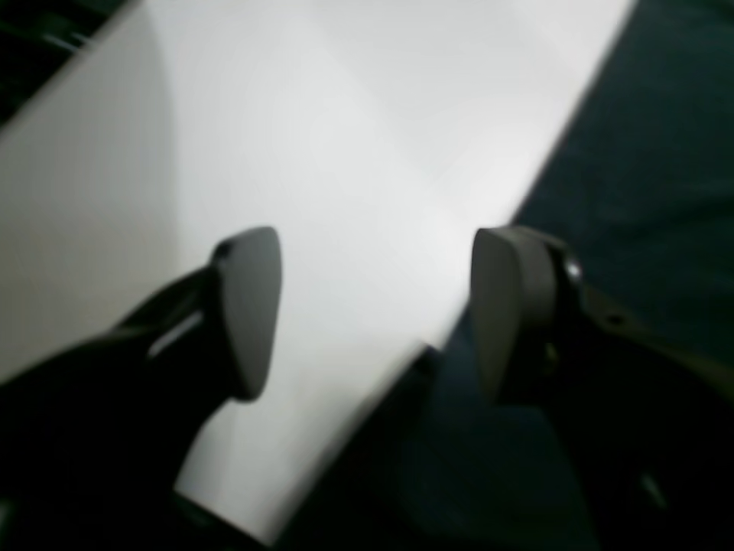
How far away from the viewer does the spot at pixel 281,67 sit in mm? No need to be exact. 229
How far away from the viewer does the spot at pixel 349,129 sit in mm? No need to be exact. 213
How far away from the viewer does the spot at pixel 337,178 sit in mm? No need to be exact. 203
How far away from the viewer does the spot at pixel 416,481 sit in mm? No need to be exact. 155
